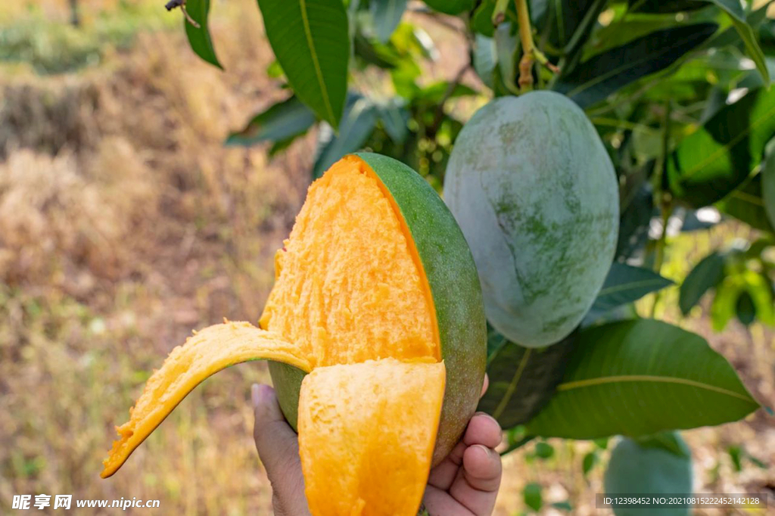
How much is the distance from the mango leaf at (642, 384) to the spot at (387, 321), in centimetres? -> It's about 18.5 cm.
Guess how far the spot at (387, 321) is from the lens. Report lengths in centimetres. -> Somewhere near 35.3 cm.
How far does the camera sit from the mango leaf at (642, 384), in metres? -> Somewhere near 0.477 m.
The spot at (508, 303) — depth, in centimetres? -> It's 39.5 cm away.
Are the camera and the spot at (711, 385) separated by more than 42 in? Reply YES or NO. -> NO
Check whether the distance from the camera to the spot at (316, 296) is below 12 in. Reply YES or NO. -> NO
